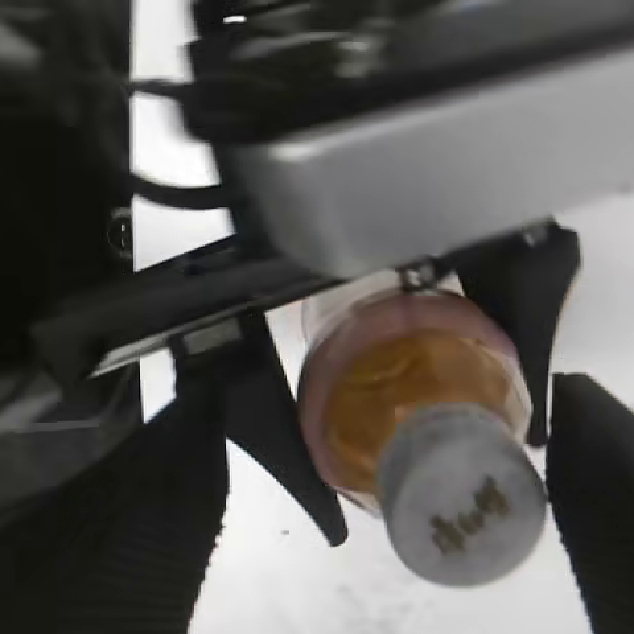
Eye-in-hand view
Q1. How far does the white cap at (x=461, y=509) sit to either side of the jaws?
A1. 1.1 cm to the right, more or less.

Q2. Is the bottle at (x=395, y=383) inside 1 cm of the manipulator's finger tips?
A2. nope

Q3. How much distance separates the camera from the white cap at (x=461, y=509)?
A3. About 10.8 cm.

